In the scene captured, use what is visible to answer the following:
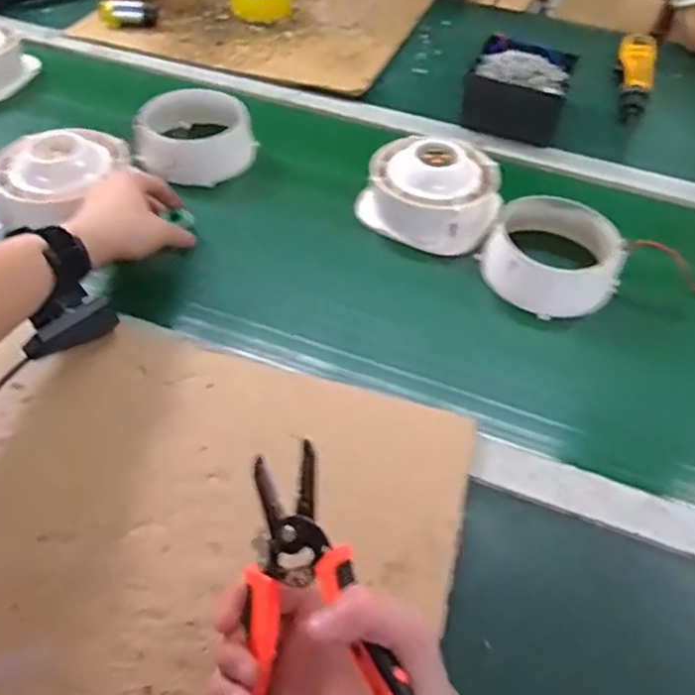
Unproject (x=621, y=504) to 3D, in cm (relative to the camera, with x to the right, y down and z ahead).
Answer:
(20.1, 11.3, 51.0)

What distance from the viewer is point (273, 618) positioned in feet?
1.267

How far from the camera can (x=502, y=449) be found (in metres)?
0.532

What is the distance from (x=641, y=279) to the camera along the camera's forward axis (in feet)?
2.201

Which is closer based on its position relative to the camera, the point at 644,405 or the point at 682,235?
the point at 644,405

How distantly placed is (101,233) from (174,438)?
185mm

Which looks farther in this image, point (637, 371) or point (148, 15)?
point (148, 15)

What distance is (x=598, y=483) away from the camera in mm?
519

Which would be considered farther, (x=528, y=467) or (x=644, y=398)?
(x=644, y=398)

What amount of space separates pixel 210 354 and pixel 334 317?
164mm

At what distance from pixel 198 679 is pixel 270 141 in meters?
0.556

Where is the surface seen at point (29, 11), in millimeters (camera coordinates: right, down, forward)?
(-471, -501, 987)

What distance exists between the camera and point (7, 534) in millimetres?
462

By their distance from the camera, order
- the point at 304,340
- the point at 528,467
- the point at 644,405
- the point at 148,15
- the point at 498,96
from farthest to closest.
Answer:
the point at 148,15, the point at 498,96, the point at 304,340, the point at 644,405, the point at 528,467

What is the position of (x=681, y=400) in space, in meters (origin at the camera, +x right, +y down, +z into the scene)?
(0.297, 0.044, 0.608)

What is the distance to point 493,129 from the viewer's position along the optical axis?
2.717 feet

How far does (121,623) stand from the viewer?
431 millimetres

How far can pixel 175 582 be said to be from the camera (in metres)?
0.448

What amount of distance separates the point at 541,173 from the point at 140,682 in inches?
24.73

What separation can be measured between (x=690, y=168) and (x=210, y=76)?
0.622 metres

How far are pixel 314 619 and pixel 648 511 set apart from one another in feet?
0.959

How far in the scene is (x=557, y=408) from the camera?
61.9 cm

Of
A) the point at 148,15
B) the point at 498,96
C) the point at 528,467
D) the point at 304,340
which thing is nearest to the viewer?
the point at 528,467
